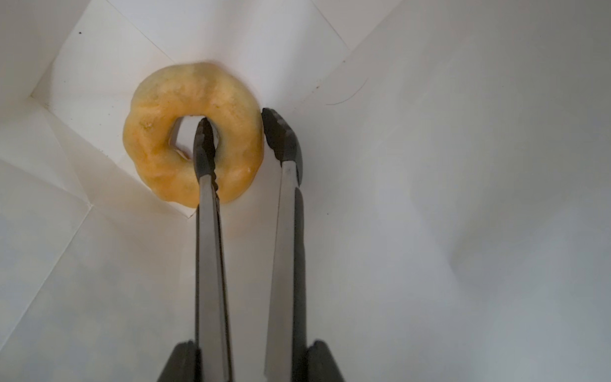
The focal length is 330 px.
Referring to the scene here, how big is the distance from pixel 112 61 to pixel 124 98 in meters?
0.02

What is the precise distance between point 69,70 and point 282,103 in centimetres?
12.8

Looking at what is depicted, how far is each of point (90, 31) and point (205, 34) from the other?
0.209 feet

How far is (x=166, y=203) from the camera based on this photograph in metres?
0.20

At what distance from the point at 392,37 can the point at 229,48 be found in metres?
0.10

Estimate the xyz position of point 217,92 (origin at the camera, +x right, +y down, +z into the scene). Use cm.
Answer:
(-4.8, -5.0, 17.3)

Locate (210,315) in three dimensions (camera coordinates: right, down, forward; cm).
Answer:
(-2.6, 3.1, 8.9)

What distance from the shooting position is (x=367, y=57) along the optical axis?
0.684ft

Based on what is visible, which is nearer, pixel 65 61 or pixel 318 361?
pixel 318 361

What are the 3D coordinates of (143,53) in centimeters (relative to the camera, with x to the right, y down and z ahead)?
(-9.4, -7.5, 17.8)

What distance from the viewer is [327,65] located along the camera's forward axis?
21.3 centimetres

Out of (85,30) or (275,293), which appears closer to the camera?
(275,293)

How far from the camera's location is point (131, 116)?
6.52 inches

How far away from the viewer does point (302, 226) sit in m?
0.12

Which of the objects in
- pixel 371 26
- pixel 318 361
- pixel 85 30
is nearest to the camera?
pixel 318 361

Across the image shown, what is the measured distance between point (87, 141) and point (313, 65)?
0.15 metres

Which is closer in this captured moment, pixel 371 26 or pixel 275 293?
pixel 275 293

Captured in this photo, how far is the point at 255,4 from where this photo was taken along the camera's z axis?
185 millimetres

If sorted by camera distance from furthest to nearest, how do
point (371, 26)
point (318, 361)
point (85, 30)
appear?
point (371, 26) → point (85, 30) → point (318, 361)

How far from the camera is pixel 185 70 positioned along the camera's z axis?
17.3cm

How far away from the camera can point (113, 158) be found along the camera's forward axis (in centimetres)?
18.8

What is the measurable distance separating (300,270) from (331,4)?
158 mm

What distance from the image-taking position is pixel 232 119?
17.5 cm
